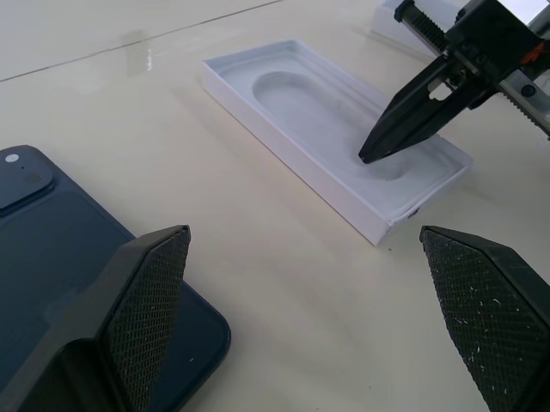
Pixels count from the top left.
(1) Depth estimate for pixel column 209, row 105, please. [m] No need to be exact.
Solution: Approximately 0.25 metres.
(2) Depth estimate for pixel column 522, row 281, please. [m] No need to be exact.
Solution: Approximately 0.07 metres.
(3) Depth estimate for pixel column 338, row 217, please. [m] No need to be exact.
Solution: Approximately 0.20 metres.
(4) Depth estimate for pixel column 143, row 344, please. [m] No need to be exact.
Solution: Approximately 0.07 metres.
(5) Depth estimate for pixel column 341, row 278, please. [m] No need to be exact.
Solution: Approximately 0.18 metres.
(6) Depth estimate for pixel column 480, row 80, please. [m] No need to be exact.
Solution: Approximately 0.17 metres.
